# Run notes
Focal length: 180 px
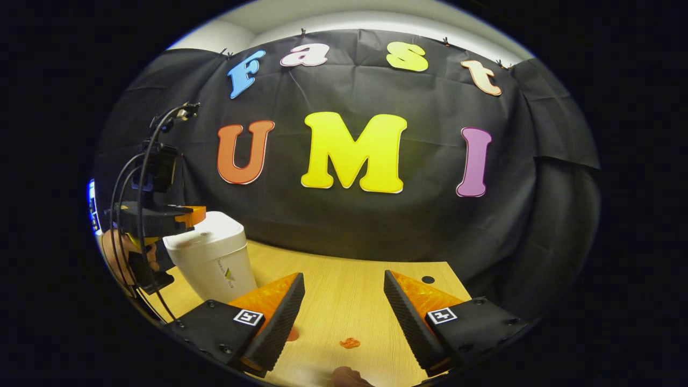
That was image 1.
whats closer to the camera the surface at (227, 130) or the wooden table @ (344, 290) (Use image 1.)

That would be the wooden table @ (344, 290).

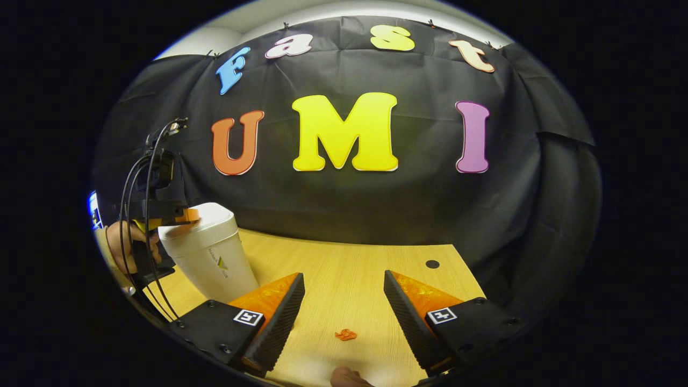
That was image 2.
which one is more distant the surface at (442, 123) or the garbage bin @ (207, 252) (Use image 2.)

It would be the surface at (442, 123).

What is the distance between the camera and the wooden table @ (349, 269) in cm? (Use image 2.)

Depth: 53 centimeters.

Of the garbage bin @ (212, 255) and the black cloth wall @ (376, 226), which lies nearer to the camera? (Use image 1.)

the garbage bin

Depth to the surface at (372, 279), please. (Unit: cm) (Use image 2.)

That's 48 centimeters.

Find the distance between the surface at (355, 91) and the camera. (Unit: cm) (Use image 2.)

I'd say 49 centimeters.

